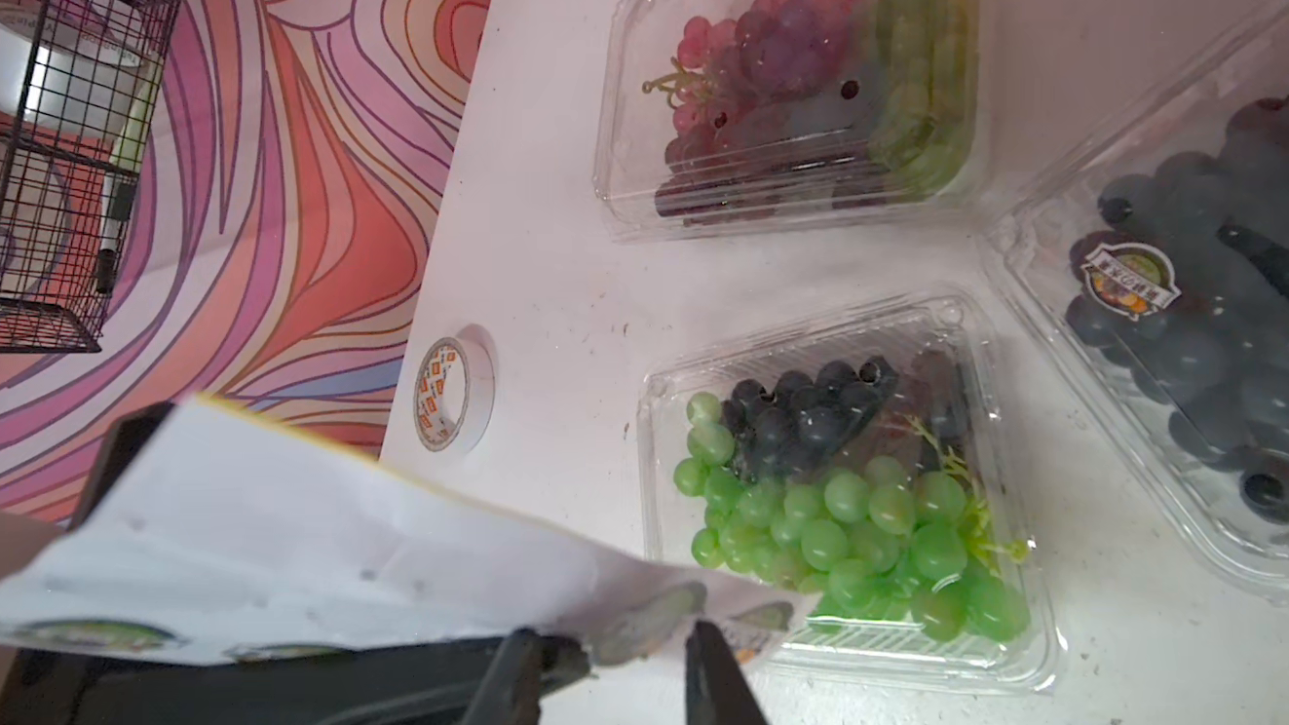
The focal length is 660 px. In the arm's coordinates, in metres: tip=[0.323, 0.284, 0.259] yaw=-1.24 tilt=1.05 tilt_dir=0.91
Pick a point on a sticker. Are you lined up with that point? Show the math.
Sticker: pixel (1125, 270)
Going straight down, the gripper lands at: (1003, 595)
Gap right in the picture ≈ 0.056 m
Gap up in the picture ≈ 0.091 m
Picture right, in the arm's axes = (cos(yaw), sin(yaw)) = (cos(-1.24), sin(-1.24)) = (0.325, -0.946)
Picture up, in the arm's axes = (-sin(yaw), cos(yaw)) = (0.946, 0.325)
Move = gap right · picture right + gap up · picture up = 0.056 · (0.325, -0.946) + 0.091 · (0.946, 0.325) = (0.104, -0.023) m
New position = tip + move = (0.323, 0.284) + (0.104, -0.023) = (0.427, 0.261) m
Distance to move = √(0.104² + (-0.023)²) = 0.107 m
Lined up (within 0.02 m)? 0.107 ≥ 0.02, so no
